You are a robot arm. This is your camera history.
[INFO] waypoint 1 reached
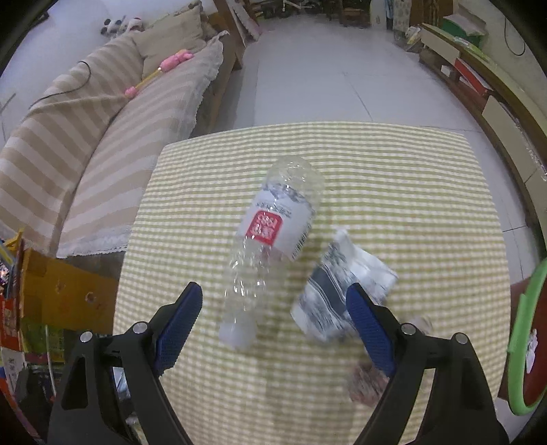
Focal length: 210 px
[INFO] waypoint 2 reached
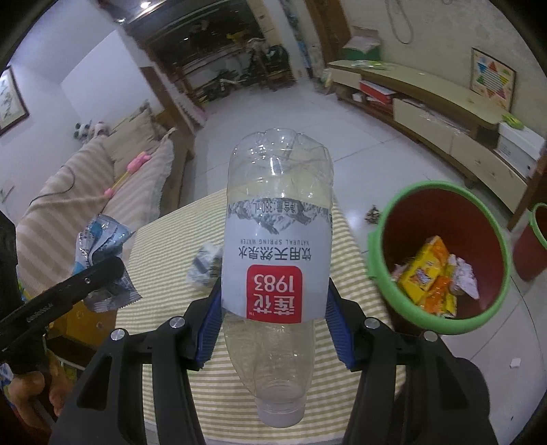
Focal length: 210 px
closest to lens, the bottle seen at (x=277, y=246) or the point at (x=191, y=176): the bottle seen at (x=277, y=246)
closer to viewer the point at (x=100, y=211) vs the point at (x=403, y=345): the point at (x=403, y=345)
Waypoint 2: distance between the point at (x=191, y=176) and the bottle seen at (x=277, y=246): 71 in
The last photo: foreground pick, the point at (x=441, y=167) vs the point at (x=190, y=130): the point at (x=441, y=167)
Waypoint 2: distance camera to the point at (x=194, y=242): 17 in
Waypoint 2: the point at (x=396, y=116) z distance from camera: 41 in
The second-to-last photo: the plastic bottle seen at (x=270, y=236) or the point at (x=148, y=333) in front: the point at (x=148, y=333)
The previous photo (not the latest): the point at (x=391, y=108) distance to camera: 33 in
